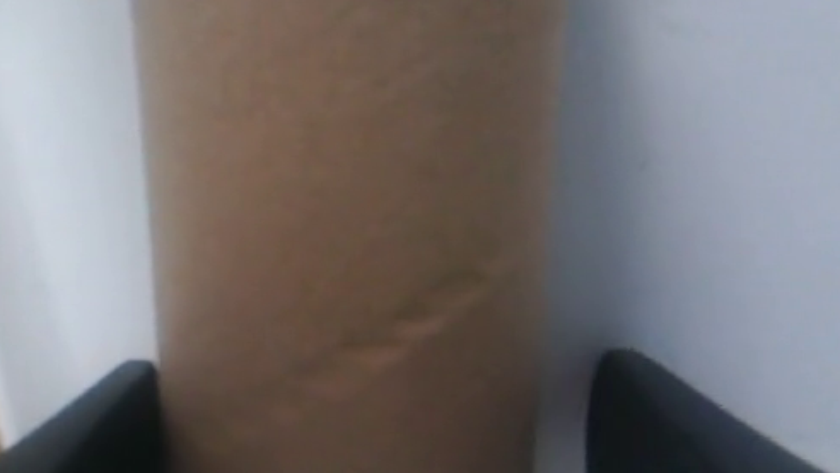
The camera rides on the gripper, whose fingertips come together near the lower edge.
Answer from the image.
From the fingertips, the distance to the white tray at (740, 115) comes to seven centimetres.
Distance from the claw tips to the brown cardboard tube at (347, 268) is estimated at four centimetres.
